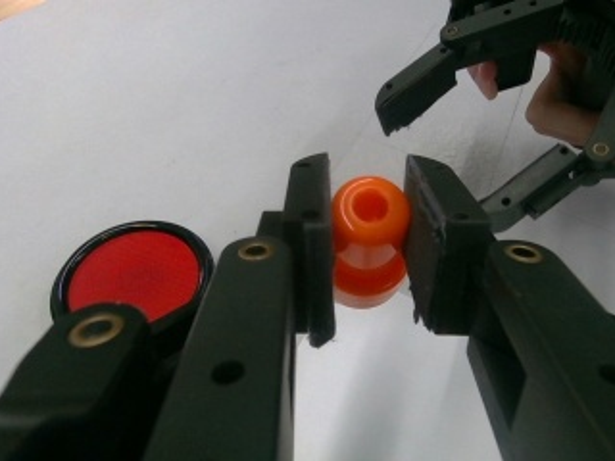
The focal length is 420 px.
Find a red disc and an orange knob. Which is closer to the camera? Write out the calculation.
Red disc: pixel (139, 271), depth ≈ 18.9 cm
Orange knob: pixel (369, 204), depth ≈ 10.8 cm
Comparison: 10.8 < 18.9
Closer to the camera: orange knob
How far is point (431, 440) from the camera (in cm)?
16.8
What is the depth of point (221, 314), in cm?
6.2
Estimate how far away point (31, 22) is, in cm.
32.5
